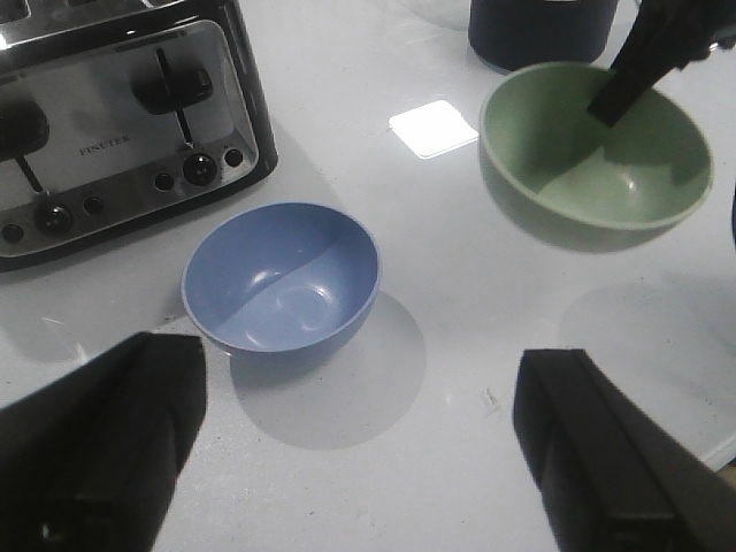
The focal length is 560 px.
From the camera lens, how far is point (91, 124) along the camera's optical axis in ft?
1.349

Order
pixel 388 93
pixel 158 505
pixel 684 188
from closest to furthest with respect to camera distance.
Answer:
pixel 158 505 < pixel 684 188 < pixel 388 93

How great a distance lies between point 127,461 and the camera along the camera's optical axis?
7.6cm

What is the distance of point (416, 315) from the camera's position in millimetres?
419

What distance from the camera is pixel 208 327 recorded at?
1.240 ft

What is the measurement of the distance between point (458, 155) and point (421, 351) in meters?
0.227

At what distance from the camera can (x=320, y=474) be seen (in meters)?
0.343

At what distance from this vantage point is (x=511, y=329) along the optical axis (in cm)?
40.5

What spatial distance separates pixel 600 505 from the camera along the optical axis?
0.235 feet

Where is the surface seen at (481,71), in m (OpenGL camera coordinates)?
(0.129, 0.206, -0.652)

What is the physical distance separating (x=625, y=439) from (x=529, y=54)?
615 mm

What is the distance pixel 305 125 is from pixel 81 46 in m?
0.253

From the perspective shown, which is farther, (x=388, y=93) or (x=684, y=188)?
(x=388, y=93)

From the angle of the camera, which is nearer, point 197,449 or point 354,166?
point 197,449

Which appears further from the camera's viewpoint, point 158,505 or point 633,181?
point 633,181

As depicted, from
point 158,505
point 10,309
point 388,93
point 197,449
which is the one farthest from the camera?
point 388,93

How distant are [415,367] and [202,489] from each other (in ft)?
0.504

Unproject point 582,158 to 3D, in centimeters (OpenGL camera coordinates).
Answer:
(14.3, 6.2, -38.0)

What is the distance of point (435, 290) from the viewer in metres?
0.435

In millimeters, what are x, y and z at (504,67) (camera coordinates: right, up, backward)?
(156, 211, -652)

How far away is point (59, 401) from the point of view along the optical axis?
3.16 inches

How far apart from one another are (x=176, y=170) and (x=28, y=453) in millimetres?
421

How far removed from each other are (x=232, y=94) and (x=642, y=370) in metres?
0.360
